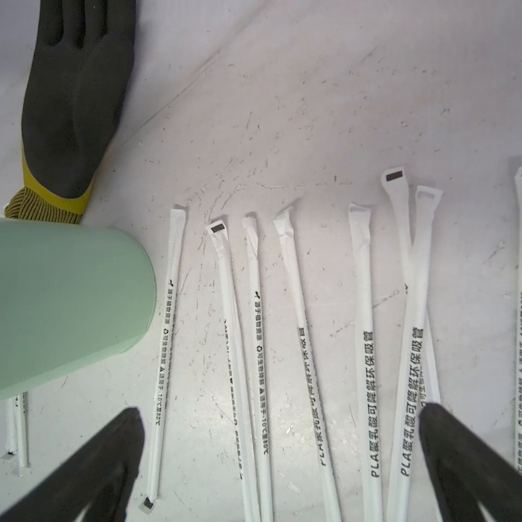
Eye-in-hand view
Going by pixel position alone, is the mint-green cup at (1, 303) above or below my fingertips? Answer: above
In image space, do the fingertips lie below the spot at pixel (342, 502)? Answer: no
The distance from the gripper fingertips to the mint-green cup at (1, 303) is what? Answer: about 14.2 centimetres
